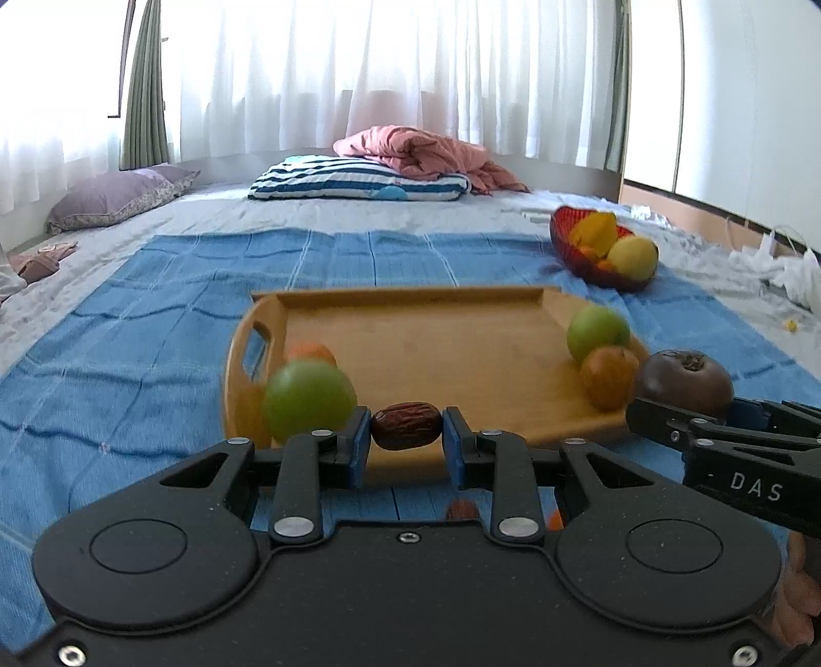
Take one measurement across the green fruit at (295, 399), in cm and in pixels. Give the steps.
Physical size: about 5.5 cm
Endpoints: (262, 408), (352, 385)
Size in pixels = sqrt((352 - 262)^2 + (408 - 385)^2) = 93 px
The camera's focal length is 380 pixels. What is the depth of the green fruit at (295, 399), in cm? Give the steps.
Distance from the camera = focal length * physical size / size in pixels = 380 * 5.5 / 93 = 22.5 cm
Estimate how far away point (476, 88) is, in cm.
149.5
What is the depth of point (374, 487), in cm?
21.7
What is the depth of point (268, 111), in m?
1.439
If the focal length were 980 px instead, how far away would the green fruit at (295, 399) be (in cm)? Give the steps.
Distance from the camera = focal length * physical size / size in pixels = 980 * 5.5 / 93 = 58.0 cm
